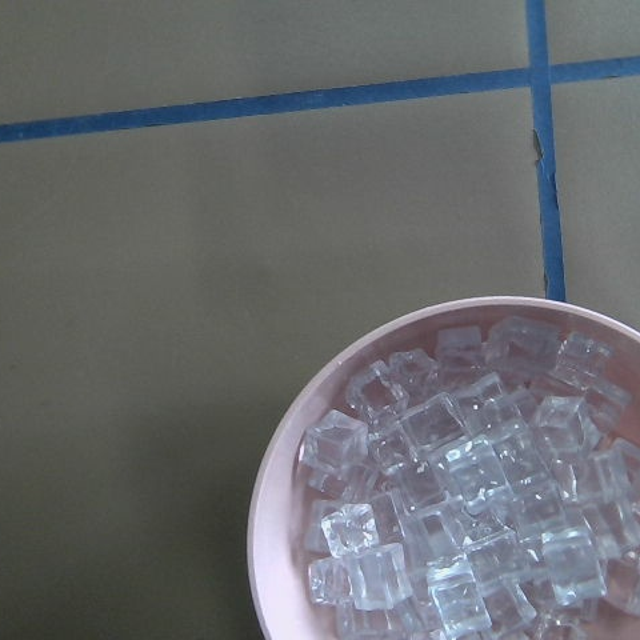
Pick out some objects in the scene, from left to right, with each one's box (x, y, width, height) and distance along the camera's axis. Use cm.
clear plastic cube: [301, 409, 67, 66], 28.1 cm
clear plastic cube: [308, 557, 44, 48], 29.0 cm
clear plastic cube: [321, 504, 58, 53], 28.3 cm
clear plastic cube: [344, 543, 68, 68], 28.0 cm
clear plastic cube: [345, 360, 63, 64], 29.5 cm
clear plastic cube: [388, 348, 49, 56], 29.4 cm
clear plastic cube: [399, 393, 68, 64], 28.4 cm
clear plastic cube: [428, 559, 63, 81], 25.7 cm
clear plastic cube: [429, 437, 82, 78], 26.5 cm
clear plastic cube: [463, 528, 66, 59], 27.9 cm
clear plastic cube: [480, 581, 56, 59], 29.0 cm
clear plastic cube: [489, 420, 60, 72], 27.5 cm
clear plastic cube: [509, 481, 58, 62], 27.5 cm
clear plastic cube: [531, 396, 70, 65], 27.1 cm
clear plastic cube: [541, 528, 64, 77], 24.9 cm
clear plastic cube: [551, 332, 62, 56], 27.0 cm

